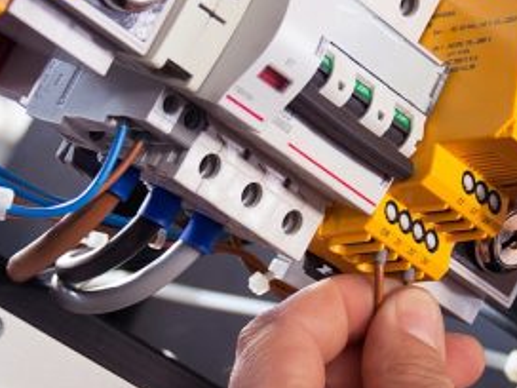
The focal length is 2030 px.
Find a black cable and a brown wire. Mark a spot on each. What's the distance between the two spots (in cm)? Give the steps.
Black cable: at (109, 252), depth ≈ 61.1 cm
Brown wire: at (69, 227), depth ≈ 58.2 cm
Offset in the image plane ≈ 1.2 cm
Depth offset = 61.1 - 58.2 = 2.9 cm
Distance = sqrt(offset in the image plane^2 + depth offset^2) = sqrt(1.2^2 + 2.9^2) = 3.1 cm
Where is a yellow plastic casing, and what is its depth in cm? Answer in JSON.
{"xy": [476, 120], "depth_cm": 59.7}
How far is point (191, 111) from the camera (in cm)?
57.7
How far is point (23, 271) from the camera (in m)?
0.576
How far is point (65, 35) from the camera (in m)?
0.544
